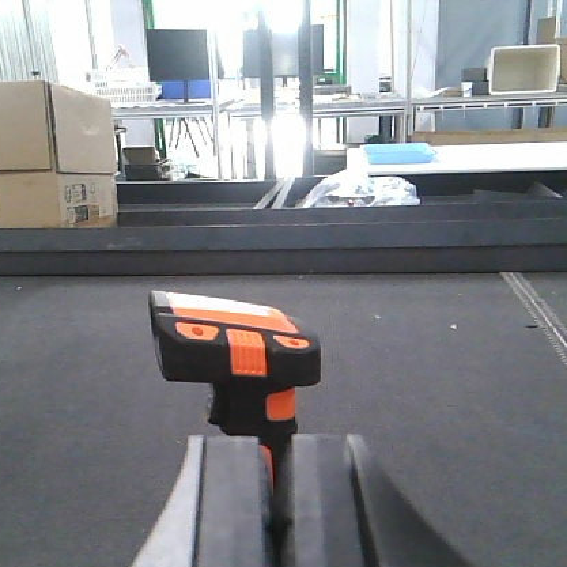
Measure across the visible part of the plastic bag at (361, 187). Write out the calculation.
Real span ≈ 26.4 cm
Edges: (312, 189), (413, 186)
Span in the image = √((413 - 312)² + (189 - 186)²) = 101 px
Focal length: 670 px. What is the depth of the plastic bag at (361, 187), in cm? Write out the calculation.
Depth = focal length · real span / span in the image = 670 · 26.4 / 101 = 175.1 cm
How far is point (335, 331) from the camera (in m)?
0.810
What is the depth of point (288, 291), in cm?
95.4
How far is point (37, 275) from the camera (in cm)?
109.7
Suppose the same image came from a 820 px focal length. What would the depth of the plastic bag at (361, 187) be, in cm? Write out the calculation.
Depth = focal length · real span / span in the image = 820 · 26.4 / 101 = 214.3 cm
